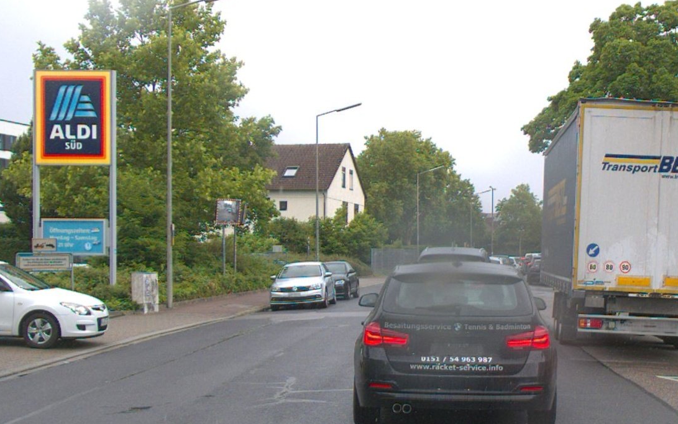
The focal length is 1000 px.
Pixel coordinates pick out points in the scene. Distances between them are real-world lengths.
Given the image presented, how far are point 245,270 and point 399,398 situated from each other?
39.1 m

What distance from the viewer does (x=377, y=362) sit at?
312 inches

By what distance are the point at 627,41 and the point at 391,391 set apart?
39.9 metres

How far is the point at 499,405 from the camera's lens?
7781 mm

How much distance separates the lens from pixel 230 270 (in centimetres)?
3913

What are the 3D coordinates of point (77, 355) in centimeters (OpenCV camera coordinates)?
(-430, 228, 1708)

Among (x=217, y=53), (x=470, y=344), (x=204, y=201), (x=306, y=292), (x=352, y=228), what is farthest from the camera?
(x=352, y=228)

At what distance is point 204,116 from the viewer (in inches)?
1538

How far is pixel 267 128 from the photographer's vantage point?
159 feet

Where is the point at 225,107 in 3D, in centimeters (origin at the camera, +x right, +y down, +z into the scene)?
(-441, -388, 4044)

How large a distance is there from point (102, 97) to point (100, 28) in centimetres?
1214

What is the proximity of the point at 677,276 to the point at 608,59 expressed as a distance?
3167cm

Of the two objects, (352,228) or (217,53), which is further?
(352,228)

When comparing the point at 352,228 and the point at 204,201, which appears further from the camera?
the point at 352,228

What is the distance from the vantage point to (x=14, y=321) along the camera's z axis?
59.3 feet

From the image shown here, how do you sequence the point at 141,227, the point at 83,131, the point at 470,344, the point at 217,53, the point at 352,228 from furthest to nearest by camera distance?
the point at 352,228, the point at 217,53, the point at 141,227, the point at 83,131, the point at 470,344

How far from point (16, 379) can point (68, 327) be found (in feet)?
13.1

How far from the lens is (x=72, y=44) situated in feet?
128

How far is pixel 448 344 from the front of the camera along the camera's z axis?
7961 mm

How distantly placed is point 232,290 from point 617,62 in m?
21.1

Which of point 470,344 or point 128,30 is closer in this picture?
point 470,344

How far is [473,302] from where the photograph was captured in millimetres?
8485

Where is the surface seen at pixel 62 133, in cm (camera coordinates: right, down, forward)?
(-751, -201, 2844)
